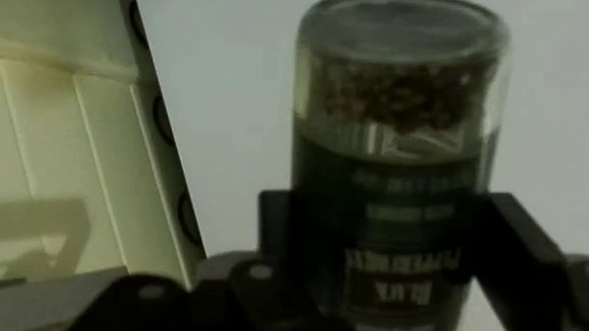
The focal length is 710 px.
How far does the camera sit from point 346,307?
0.152 metres

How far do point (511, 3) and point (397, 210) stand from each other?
0.363m

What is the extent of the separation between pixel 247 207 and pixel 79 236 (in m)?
0.135

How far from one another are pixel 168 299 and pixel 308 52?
2.20 inches

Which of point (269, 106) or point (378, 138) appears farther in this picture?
point (269, 106)

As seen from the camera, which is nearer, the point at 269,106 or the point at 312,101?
the point at 312,101

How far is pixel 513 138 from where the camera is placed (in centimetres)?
47.5

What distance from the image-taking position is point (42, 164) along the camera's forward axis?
534mm

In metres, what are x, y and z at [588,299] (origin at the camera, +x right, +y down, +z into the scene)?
(0.048, 0.022, 0.120)

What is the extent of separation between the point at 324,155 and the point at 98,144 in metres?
0.484

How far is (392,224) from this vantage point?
0.470 ft

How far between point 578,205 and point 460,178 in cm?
34.7

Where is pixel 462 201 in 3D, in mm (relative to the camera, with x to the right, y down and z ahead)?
(34, 7, 146)

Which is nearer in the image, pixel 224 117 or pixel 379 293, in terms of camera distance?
pixel 379 293

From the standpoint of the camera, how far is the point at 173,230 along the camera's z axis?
64.5 cm

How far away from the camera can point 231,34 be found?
1.876 ft

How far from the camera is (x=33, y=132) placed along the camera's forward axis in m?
0.537

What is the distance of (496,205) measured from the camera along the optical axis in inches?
6.24

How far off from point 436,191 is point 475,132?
1.4 cm

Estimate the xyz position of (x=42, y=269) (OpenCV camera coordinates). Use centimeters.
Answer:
(-17.9, 7.4, 49.8)

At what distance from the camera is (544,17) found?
457 millimetres
